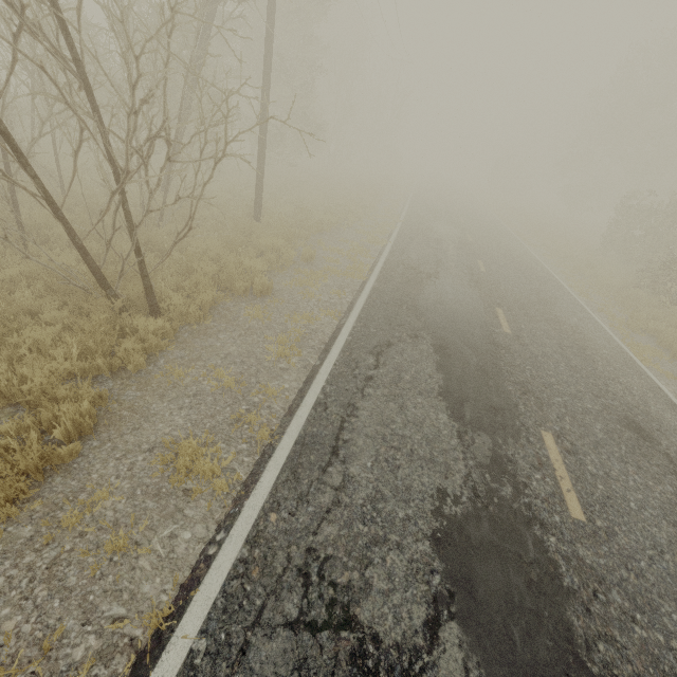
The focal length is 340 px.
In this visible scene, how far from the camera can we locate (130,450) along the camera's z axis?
3938 mm

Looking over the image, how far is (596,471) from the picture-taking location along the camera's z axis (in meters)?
4.84

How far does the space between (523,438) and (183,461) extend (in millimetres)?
4715

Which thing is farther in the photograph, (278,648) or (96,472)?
(96,472)

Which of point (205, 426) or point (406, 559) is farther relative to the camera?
point (205, 426)

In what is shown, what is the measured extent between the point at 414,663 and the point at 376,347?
181 inches

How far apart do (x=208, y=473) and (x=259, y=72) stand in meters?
25.7

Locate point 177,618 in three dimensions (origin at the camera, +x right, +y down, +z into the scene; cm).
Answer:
(-127, 221, 267)

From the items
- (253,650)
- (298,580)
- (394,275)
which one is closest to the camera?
(253,650)

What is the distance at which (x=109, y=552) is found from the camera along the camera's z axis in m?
3.02

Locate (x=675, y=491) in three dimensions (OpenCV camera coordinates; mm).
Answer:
(4852, 2201, 4875)

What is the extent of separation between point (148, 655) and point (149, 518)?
114 cm

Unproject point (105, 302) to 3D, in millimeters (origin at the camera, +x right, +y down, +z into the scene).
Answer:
(-3871, -606, 5617)

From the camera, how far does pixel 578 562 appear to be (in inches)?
142

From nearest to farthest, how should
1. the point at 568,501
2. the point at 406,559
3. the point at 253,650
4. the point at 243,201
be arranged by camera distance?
the point at 253,650, the point at 406,559, the point at 568,501, the point at 243,201

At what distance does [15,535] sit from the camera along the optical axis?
3.02 m

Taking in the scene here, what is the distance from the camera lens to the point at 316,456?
4.18 m

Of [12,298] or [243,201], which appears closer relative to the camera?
[12,298]

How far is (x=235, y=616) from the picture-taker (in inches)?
107

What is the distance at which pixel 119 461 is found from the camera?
3791mm

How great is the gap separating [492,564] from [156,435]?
13.2 feet

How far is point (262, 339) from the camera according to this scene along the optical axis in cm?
639
